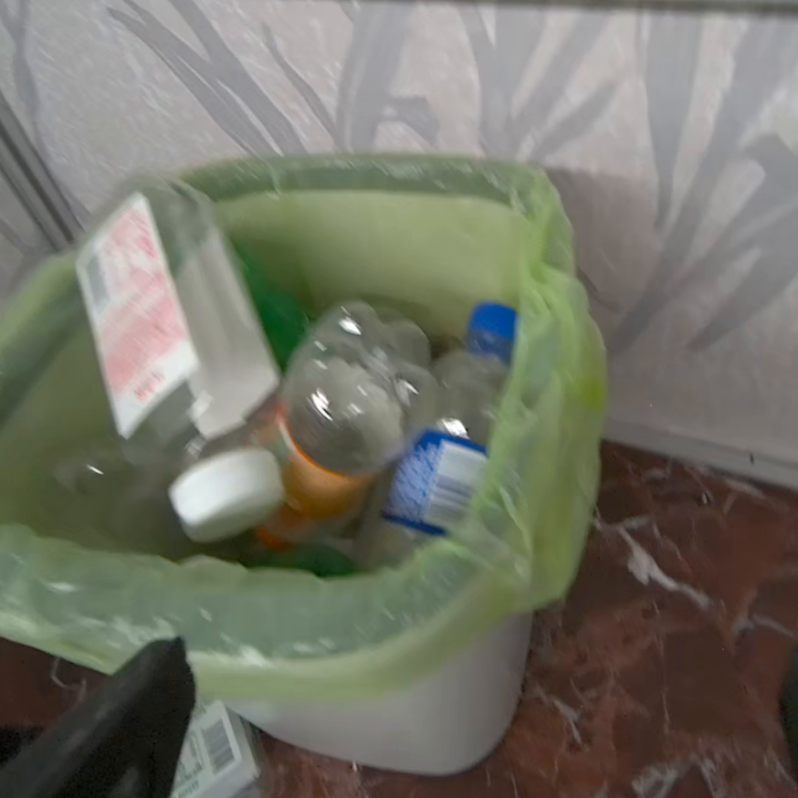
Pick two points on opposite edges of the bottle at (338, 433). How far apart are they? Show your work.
Physical size ≈ 5.7 cm
Edges: (279, 412), (398, 455)
Apparent size = √((398 - 279)² + (455 - 412)²) = 127 px
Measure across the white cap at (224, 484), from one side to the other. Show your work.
Physical size ≈ 3.2 cm
Edges: (213, 455), (243, 530)
Apparent size = √((243 - 213)² + (530 - 455)²) = 81 px
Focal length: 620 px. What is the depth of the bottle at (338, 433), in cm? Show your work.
Distance = focal length · physical size / apparent size = 620 · 5.7 / 127 = 27.8 cm
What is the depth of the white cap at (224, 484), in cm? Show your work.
Distance = focal length · physical size / apparent size = 620 · 3.2 / 81 = 24.5 cm
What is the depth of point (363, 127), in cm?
50.3
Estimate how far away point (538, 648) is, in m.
0.456
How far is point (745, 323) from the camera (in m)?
0.487
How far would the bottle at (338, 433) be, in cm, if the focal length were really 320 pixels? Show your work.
Distance = focal length · physical size / apparent size = 320 · 5.7 / 127 = 14.4 cm
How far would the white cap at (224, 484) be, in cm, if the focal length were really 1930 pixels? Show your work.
Distance = focal length · physical size / apparent size = 1930 · 3.2 / 81 = 76.2 cm
